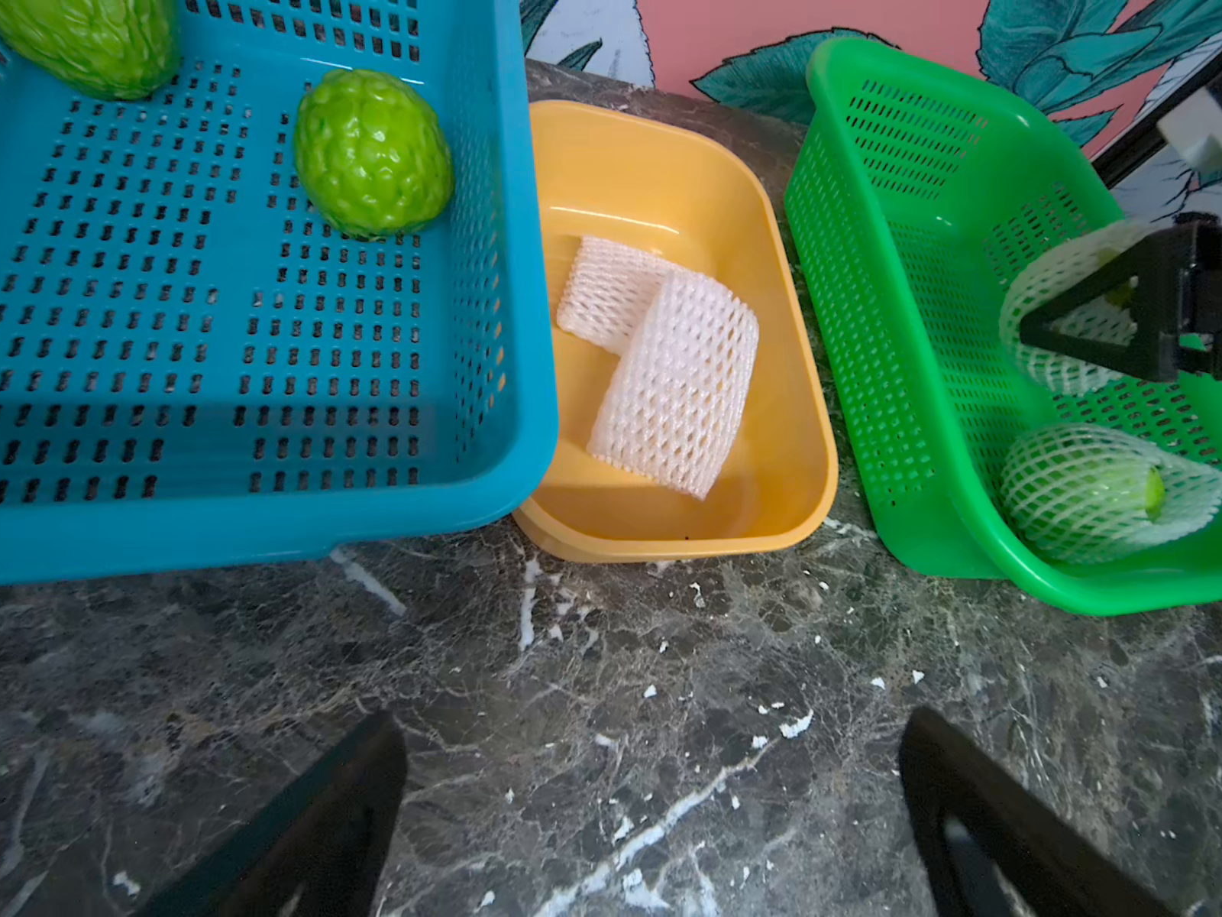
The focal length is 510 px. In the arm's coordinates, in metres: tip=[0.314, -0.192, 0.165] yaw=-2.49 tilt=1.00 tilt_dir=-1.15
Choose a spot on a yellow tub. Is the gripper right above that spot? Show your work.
Yellow tub: at (638, 183)
Spot straight below the gripper: (531, 739)
Gap right in the picture ≈ 0.030 m
Gap up in the picture ≈ 0.297 m
Picture right, in the arm's axes = (cos(yaw), sin(yaw)) = (cos(-2.49), sin(-2.49)) = (-0.795, -0.606)
Picture up, in the arm's axes = (-sin(yaw), cos(yaw)) = (0.606, -0.795)
Move = gap right × picture right + gap up × picture up = 0.030 × (-0.795, -0.606) + 0.297 × (0.606, -0.795) = (0.156, -0.254) m
Goal = tip + move = (0.314, -0.192) + (0.156, -0.254) = (0.470, -0.446) m
Distance to move = √(0.156² + (-0.254)²) = 0.298 m
Lined up (within 0.02 m)? 0.298 ≥ 0.02, so no
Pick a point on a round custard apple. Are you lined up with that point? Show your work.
Round custard apple: at (373, 157)
Spot straight below the gripper: (531, 739)
Gap right in the picture ≈ -0.106 m
Gap up in the picture ≈ 0.222 m
Picture right, in the arm's axes = (cos(yaw), sin(yaw)) = (cos(-2.49), sin(-2.49)) = (-0.795, -0.606)
Picture up, in the arm's axes = (-sin(yaw), cos(yaw)) = (0.606, -0.795)
Move = gap right × picture right + gap up × picture up = -0.106 × (-0.795, -0.606) + 0.222 × (0.606, -0.795) = (0.219, -0.112) m
Goal = tip + move = (0.314, -0.192) + (0.219, -0.112) = (0.533, -0.304) m
Distance to move = √(0.219² + (-0.112)²) = 0.246 m
Lined up (within 0.02 m)? 0.246 ≥ 0.02, so no
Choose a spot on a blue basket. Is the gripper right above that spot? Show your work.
Blue basket: at (214, 383)
Spot straight below the gripper: (531, 739)
Gap right in the picture ≈ -0.156 m
Gap up in the picture ≈ 0.132 m
Picture right, in the arm's axes = (cos(yaw), sin(yaw)) = (cos(-2.49), sin(-2.49)) = (-0.795, -0.606)
Picture up, in the arm's axes = (-sin(yaw), cos(yaw)) = (0.606, -0.795)
Move = gap right × picture right + gap up × picture up = -0.156 × (-0.795, -0.606) + 0.132 × (0.606, -0.795) = (0.204, -0.010) m
Goal = tip + move = (0.314, -0.192) + (0.204, -0.010) = (0.518, -0.202) m
Distance to move = √(0.204² + (-0.010)²) = 0.204 m
Lined up (within 0.02 m)? 0.204 ≥ 0.02, so no
